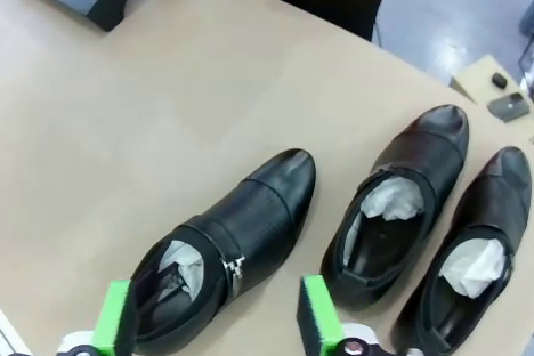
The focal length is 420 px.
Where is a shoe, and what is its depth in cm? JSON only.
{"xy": [227, 249], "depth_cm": 36.8}
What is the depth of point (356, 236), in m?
0.362
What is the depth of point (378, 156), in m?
0.455
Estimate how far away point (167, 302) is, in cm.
37.2
